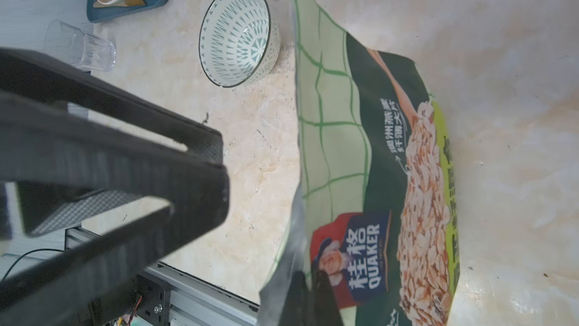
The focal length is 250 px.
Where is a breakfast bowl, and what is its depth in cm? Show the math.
Position in the image: (238, 35)
Edges: (199, 54), (271, 19)
Size in the image = √((271 − 199)² + (54 − 19)²) = 80 px
Real size ≈ 10.4 cm
Distance from the camera = focal length × real size / size in the image = 250 × 10.4 / 80 = 32.5 cm
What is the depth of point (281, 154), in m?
0.333
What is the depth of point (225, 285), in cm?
37.5
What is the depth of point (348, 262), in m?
0.091
